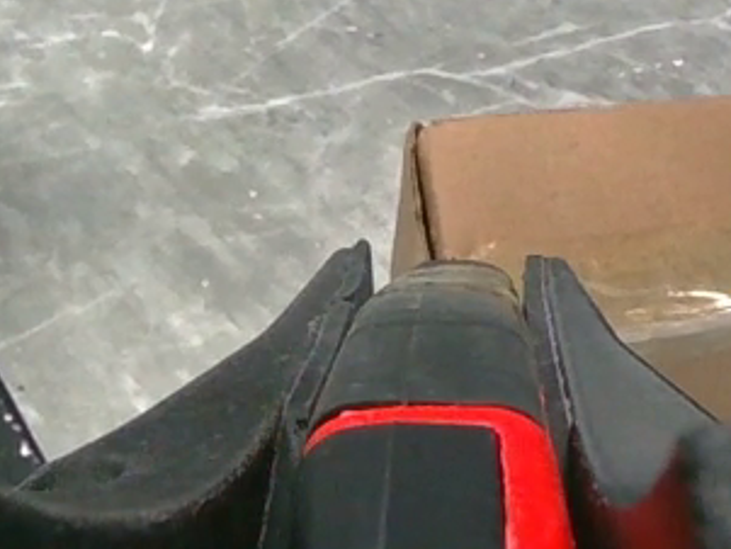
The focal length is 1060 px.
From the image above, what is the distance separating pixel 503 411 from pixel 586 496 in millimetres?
13

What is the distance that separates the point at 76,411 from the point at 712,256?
265mm

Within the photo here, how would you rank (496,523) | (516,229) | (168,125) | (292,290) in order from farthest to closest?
(168,125) → (292,290) → (516,229) → (496,523)

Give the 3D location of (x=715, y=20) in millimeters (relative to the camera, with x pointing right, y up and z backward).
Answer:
(174, 126, -499)

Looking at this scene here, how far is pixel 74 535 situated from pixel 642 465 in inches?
1.75

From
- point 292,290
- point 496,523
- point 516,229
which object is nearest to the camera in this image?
point 496,523

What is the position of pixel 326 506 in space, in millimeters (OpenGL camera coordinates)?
(-2, -16, -75)

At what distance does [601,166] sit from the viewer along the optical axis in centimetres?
24.1

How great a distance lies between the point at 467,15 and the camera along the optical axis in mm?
498

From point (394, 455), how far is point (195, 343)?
35.3 cm

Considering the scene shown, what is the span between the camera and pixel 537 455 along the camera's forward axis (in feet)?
0.26

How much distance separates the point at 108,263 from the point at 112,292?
13 millimetres

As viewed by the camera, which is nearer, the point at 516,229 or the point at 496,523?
the point at 496,523

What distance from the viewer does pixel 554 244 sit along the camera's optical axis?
23.0 cm

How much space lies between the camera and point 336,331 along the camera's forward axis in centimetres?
11.3

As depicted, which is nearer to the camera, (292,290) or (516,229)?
(516,229)

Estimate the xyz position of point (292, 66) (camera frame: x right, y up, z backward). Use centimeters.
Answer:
(-3.2, 9.6, -48.4)

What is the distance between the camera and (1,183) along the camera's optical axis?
457 mm

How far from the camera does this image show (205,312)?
16.93 inches

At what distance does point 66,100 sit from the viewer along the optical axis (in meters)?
0.48

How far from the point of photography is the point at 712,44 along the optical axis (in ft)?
1.62
